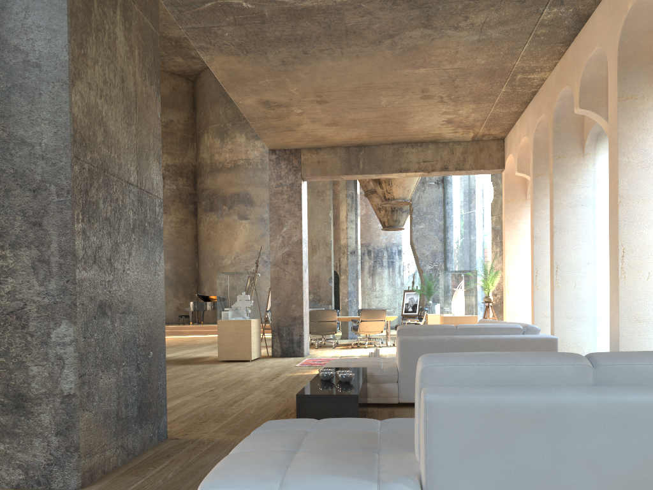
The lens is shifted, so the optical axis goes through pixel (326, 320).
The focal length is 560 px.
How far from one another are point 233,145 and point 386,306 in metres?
9.52

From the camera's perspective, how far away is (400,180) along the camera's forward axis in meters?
14.3

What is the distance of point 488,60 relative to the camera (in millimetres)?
6764

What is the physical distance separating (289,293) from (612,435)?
9.00 m

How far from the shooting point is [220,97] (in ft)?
79.6

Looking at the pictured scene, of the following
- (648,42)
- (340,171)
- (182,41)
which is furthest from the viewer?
(182,41)

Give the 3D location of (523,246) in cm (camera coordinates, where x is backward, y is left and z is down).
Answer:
(-1000, -352, -132)

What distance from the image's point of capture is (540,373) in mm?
1703

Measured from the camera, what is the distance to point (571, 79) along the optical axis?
6382 mm

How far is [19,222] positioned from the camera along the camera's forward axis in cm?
276

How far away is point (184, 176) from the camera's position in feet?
83.8

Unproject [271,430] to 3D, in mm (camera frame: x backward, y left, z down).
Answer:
(-2339, 228, 460)

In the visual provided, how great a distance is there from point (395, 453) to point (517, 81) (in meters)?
6.96

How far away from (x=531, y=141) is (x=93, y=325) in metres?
7.21

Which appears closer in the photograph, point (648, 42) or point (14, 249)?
point (14, 249)

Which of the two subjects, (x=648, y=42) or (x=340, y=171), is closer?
(x=648, y=42)

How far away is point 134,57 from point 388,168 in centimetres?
722

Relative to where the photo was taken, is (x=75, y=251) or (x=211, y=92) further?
(x=211, y=92)

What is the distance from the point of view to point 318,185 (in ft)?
56.7

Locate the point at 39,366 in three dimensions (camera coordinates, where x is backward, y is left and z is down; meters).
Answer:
(-2.76, 1.41, 0.23)

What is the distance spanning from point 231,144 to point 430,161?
1598cm

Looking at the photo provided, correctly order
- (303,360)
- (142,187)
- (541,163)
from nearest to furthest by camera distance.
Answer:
(142,187) < (541,163) < (303,360)

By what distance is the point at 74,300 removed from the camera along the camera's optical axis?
2741 mm
